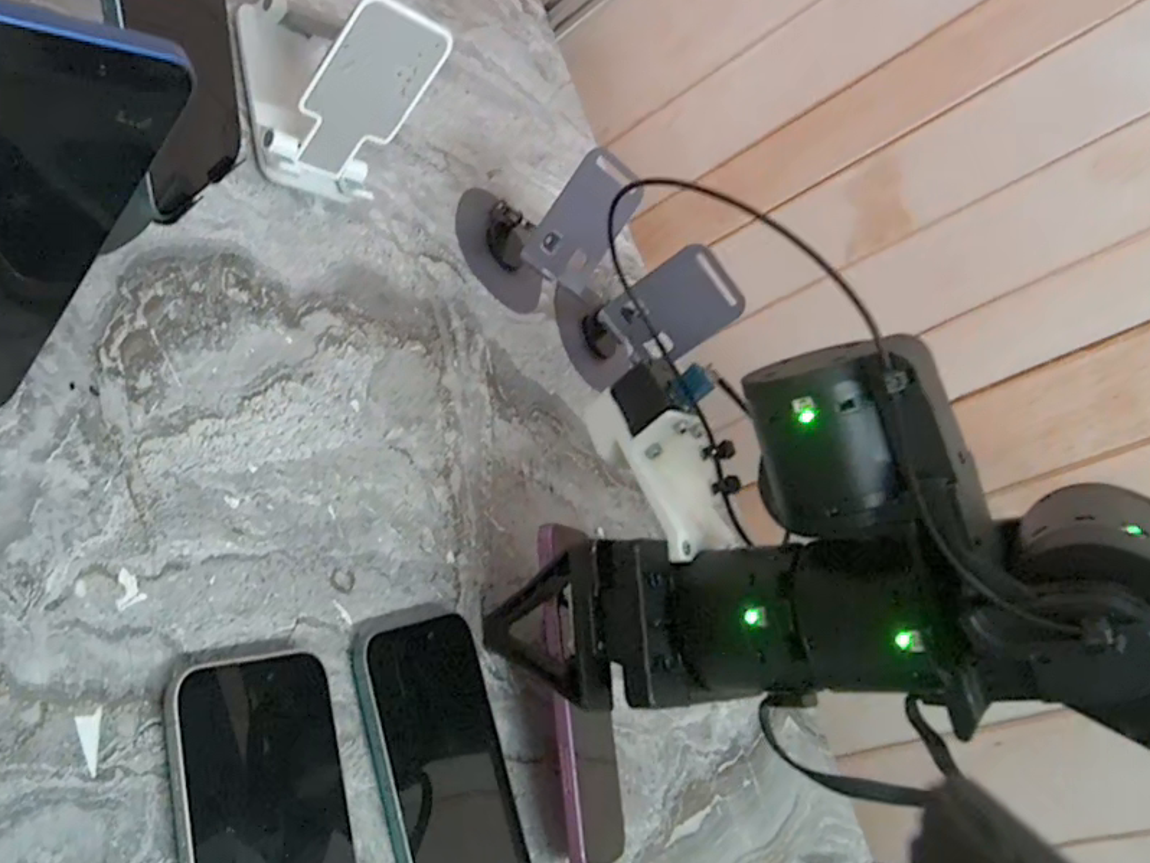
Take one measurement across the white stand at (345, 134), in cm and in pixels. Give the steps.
True span ≈ 9.5 cm
Opposite edges: (342, 27), (348, 200)
Span in pixels = √((348 − 342)² + (200 − 27)²) = 173 px
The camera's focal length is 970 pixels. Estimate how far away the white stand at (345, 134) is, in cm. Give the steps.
Distance = focal length × true span / span in pixels = 970 × 9.5 / 173 = 53.3 cm
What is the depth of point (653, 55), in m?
0.887
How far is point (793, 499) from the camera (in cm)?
37.3
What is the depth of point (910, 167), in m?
0.749
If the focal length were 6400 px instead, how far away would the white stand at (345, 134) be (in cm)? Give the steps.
Distance = focal length × true span / span in pixels = 6400 × 9.5 / 173 = 351.4 cm
